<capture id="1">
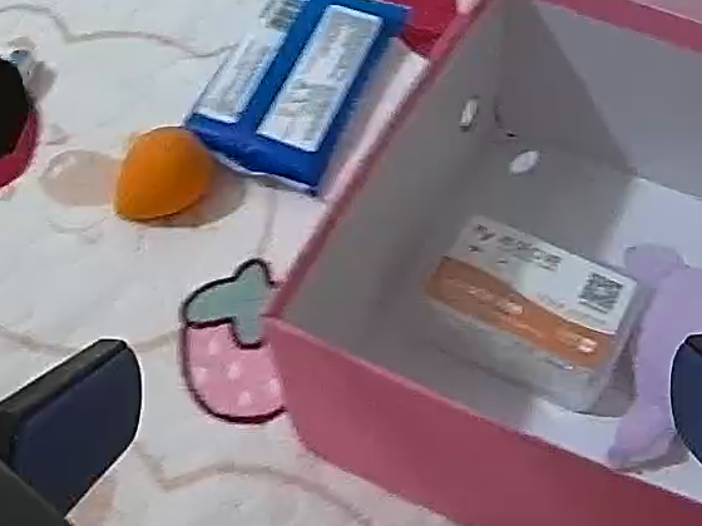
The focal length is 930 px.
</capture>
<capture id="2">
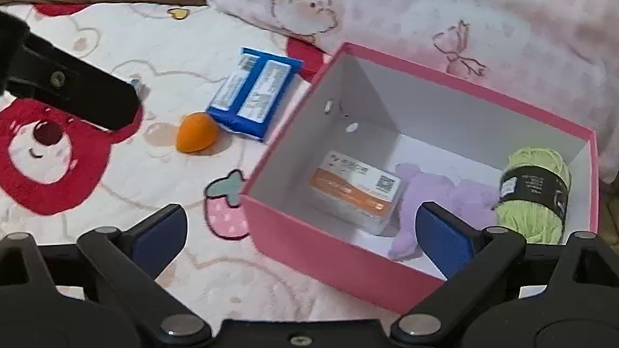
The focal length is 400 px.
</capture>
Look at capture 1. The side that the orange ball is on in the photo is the left.
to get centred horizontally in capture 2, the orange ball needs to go right.
